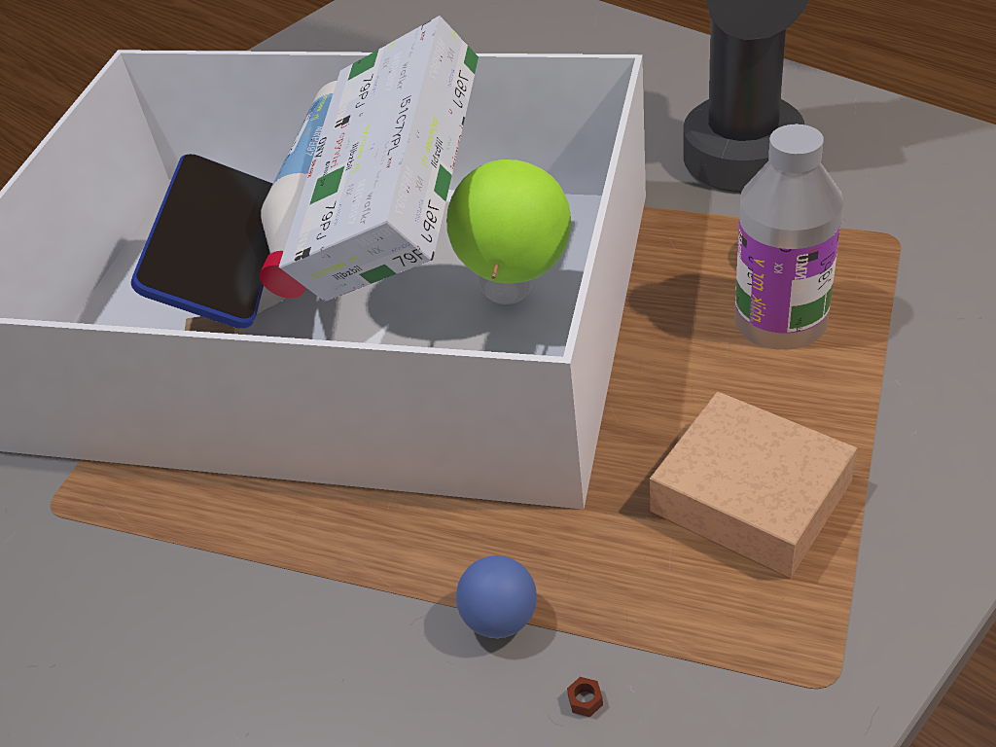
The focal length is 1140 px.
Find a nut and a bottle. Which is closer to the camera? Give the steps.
Nut: at (581, 688), depth ≈ 57.7 cm
Bottle: at (788, 243), depth ≈ 67.2 cm
Depths: 57.7 < 67.2
Answer: nut
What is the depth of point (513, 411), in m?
0.613
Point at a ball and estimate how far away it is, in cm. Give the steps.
Position in the image: (496, 596)
Endpoints: (496, 555), (496, 637)
Size in the image = 637 − 555 = 82 px
Physical size ≈ 4.1 cm
Distance = focal length × physical size ÷ size in the image = 1140 × 4.1 ÷ 82 = 57.0 cm
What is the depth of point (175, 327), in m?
0.812
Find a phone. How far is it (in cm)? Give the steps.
Position in the image: (207, 243)
Endpoints: (155, 220), (265, 257)
Size in the image = √((265 − 155)² + (257 − 220)²) = 116 px
Physical size ≈ 7.3 cm
Distance = focal length × physical size ÷ size in the image = 1140 × 7.3 ÷ 116 = 71.7 cm
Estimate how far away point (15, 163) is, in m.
2.240
